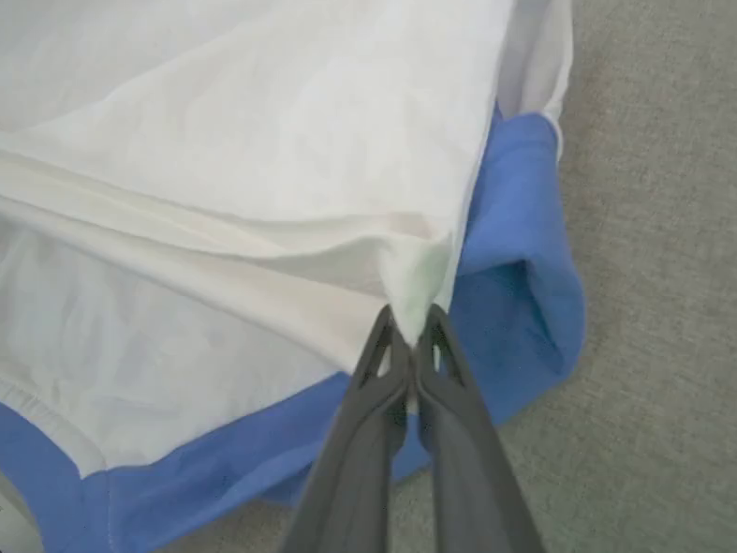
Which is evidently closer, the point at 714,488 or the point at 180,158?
the point at 714,488

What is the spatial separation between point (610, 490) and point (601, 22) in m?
0.19

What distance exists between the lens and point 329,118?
0.16 metres

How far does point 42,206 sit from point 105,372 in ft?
0.20

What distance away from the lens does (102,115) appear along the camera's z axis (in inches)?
7.13

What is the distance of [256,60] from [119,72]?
0.205 feet

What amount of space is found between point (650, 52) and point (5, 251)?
0.29m

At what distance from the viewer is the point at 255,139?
16.9 cm

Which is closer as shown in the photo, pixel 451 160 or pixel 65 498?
pixel 451 160

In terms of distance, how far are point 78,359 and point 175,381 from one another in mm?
46

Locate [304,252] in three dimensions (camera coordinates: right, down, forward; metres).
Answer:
(-0.018, -0.007, 0.137)

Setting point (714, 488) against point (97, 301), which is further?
point (97, 301)

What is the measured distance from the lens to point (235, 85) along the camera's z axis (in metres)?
0.18

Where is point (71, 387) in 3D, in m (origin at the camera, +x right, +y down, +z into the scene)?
(-0.110, 0.041, 0.183)

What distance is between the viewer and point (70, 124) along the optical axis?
0.601ft

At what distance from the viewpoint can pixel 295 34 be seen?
0.589 ft

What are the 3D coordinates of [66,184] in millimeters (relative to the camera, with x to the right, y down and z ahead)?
(-102, -32, 165)

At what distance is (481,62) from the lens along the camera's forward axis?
13.5 cm

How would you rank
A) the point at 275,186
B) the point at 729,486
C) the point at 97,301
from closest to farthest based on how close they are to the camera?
the point at 729,486, the point at 275,186, the point at 97,301

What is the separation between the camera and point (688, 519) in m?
0.12

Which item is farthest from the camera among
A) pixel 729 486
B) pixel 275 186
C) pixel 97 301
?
pixel 97 301

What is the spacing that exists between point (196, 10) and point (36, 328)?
147mm

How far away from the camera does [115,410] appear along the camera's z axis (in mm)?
173
